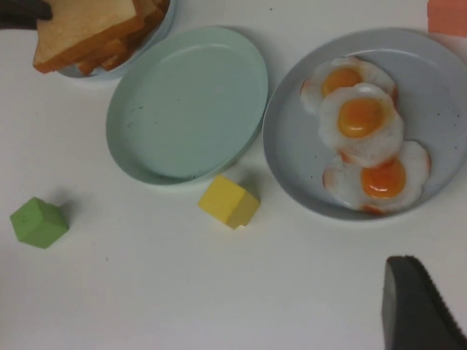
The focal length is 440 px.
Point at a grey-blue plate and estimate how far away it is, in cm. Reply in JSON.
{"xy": [440, 110], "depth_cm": 38.2}
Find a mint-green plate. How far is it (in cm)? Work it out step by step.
Pixel: (189, 97)
Opposite edges: (106, 130), (267, 83)
Size in pixels = sqrt((267 - 106)^2 + (130 - 83)^2) = 168 px
Real size: about 18.5 cm
Distance from the camera = focal length * real size / size in pixels = 440 * 18.5 / 168 = 48.5 cm
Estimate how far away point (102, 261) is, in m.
0.445
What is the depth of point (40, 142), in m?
0.536
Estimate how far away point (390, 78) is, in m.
0.404
